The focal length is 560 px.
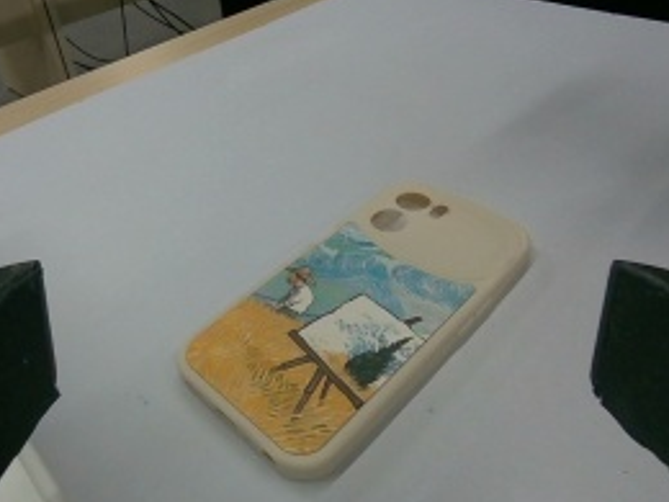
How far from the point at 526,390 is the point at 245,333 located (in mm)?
107

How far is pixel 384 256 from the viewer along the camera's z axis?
0.840 feet

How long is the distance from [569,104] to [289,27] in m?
0.270

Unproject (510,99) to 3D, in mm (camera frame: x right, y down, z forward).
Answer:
(123, -108, 406)

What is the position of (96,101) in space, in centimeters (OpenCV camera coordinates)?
(-18.8, -11.8, 41.9)

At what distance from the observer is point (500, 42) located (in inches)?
19.19

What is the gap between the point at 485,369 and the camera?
222 mm

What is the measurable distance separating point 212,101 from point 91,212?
150mm

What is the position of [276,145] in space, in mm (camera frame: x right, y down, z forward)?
(-38, -69, 360)

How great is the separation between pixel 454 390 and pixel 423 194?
0.116 meters

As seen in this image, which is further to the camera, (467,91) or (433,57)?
(433,57)

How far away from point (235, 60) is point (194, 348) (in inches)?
13.08

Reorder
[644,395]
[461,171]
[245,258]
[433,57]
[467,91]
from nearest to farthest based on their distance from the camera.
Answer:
[644,395]
[245,258]
[461,171]
[467,91]
[433,57]

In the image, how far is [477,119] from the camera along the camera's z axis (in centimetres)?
38.3

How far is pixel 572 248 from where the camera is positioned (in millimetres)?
281

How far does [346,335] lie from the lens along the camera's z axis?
217mm

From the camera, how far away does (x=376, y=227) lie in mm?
284

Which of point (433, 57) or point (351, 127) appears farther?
point (433, 57)

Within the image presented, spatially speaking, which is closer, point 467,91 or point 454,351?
point 454,351

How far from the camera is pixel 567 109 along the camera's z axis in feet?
1.291

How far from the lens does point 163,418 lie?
7.87 inches

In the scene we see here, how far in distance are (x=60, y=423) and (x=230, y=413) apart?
64 mm

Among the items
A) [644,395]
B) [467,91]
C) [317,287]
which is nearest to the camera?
[644,395]
